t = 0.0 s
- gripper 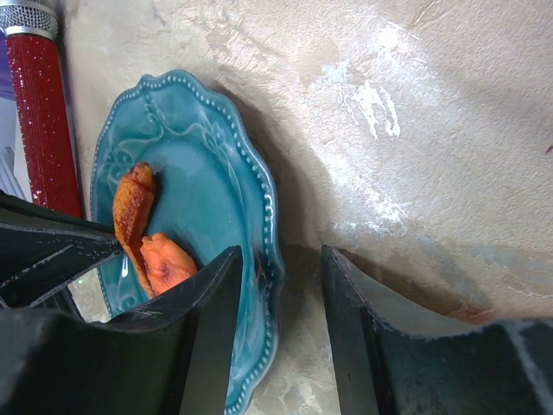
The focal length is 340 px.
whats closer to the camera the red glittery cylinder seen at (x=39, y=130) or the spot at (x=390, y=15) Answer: spot at (x=390, y=15)
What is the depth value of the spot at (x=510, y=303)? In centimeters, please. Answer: 10.8
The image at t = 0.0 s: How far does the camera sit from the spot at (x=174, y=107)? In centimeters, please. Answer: 18.1
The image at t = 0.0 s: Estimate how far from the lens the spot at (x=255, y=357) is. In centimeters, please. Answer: 15.6
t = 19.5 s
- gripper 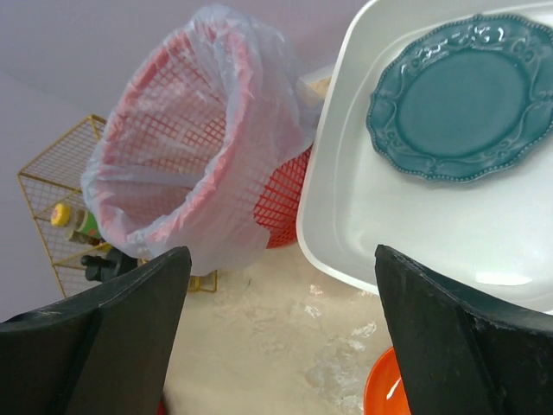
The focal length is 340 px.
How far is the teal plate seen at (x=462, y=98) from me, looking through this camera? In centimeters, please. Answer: 38.6
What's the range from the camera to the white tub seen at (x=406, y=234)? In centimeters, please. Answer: 39.3
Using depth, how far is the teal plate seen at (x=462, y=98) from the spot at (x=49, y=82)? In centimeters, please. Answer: 75.7
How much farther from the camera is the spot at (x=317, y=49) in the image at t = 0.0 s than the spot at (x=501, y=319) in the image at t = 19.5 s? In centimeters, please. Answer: 7.8
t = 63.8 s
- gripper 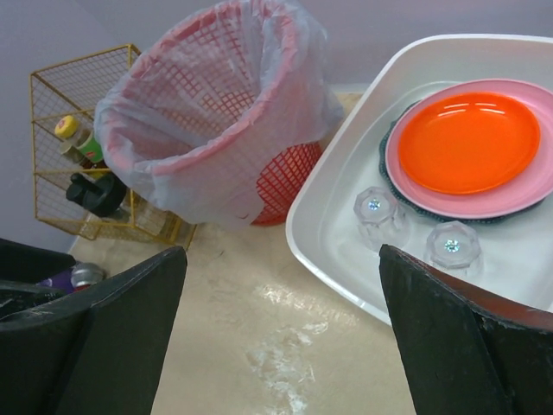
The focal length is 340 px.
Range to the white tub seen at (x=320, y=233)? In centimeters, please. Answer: 45.2
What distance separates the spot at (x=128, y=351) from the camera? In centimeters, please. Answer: 9.8
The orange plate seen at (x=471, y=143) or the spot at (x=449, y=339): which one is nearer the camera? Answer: spot at (x=449, y=339)
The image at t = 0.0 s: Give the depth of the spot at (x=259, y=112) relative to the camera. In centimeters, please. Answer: 17.1
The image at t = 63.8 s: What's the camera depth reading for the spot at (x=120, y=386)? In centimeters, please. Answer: 9.3
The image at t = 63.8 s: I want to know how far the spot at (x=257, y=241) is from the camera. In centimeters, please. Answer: 51.5
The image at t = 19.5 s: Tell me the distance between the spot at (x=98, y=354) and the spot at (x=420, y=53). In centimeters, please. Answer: 47.0
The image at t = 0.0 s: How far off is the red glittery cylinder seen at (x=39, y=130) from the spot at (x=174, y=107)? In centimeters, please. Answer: 21.6
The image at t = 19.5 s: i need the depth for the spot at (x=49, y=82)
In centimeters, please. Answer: 68.5
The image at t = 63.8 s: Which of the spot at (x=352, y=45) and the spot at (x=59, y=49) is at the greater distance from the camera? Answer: spot at (x=59, y=49)
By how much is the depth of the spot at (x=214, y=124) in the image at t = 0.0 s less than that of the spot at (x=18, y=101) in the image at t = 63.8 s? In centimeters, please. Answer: 47.7
